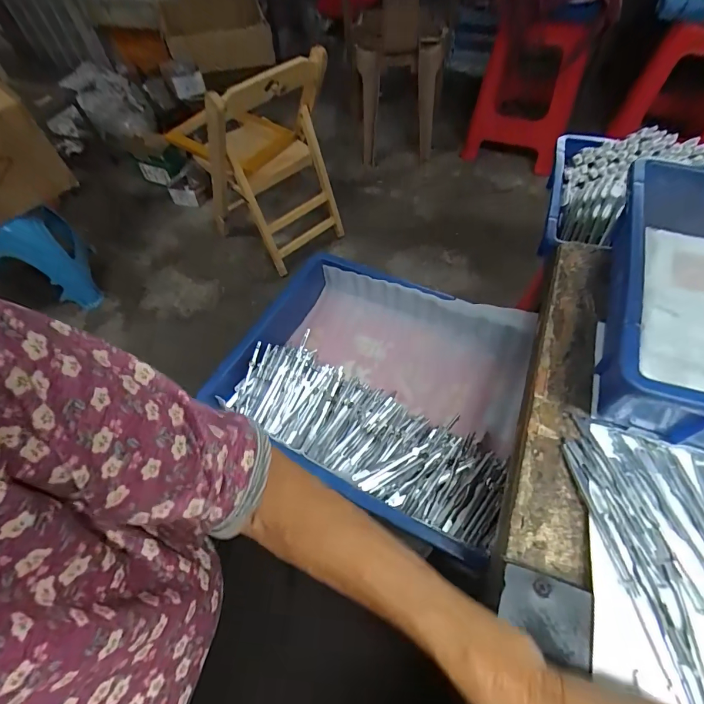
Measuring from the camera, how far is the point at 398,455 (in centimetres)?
45.0

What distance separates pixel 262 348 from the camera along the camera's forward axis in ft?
1.702

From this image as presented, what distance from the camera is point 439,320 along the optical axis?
1.771ft

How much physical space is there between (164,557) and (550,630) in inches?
9.59

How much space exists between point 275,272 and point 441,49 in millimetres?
970

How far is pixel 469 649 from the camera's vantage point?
19.8cm

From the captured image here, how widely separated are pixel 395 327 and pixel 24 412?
466 mm

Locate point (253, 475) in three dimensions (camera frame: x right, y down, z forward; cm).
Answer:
(-6.3, 7.9, 25.5)

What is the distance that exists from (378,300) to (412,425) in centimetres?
21.9

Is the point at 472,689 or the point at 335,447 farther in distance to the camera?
the point at 335,447

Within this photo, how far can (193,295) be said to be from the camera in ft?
4.836

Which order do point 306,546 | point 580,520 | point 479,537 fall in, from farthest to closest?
1. point 479,537
2. point 580,520
3. point 306,546

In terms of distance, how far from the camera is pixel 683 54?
120.8 cm

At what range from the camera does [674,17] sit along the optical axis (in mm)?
1172

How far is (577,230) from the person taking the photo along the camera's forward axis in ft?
1.816

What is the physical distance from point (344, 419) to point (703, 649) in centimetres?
32.0

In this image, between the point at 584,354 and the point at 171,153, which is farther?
the point at 171,153

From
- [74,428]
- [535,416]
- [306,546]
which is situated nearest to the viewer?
[74,428]

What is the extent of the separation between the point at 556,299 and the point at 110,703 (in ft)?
1.468

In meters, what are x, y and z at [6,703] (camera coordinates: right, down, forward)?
(-0.135, 0.137, 0.156)

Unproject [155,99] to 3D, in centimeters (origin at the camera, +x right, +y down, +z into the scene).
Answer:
(-108.3, -139.0, 219.6)

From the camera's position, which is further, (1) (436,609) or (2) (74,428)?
(1) (436,609)

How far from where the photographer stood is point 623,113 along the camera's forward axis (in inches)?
51.99
